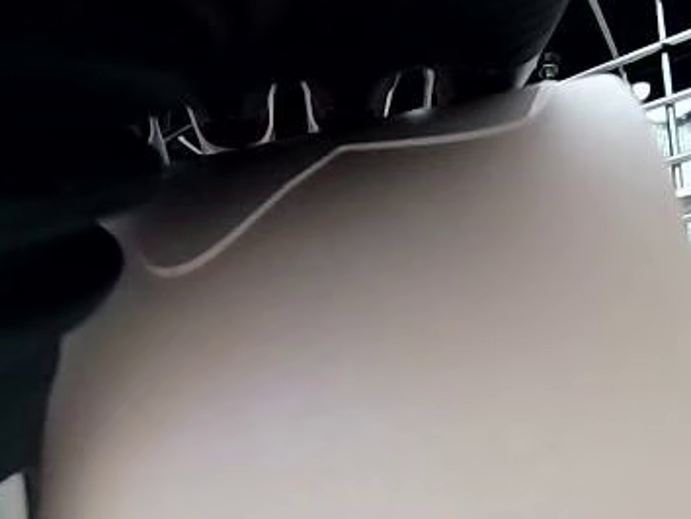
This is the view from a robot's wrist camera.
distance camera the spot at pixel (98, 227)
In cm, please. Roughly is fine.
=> Looks like 6 centimeters.
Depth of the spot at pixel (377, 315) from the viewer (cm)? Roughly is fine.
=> The spot at pixel (377, 315) sits about 7 centimeters away.
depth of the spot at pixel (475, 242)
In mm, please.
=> I'd estimate 73 millimeters.
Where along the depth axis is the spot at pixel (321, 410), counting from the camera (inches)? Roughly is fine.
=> Looks like 3 inches.
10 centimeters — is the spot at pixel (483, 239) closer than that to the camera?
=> yes
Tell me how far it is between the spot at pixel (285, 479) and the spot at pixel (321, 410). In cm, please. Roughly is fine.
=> Around 1 centimeter.
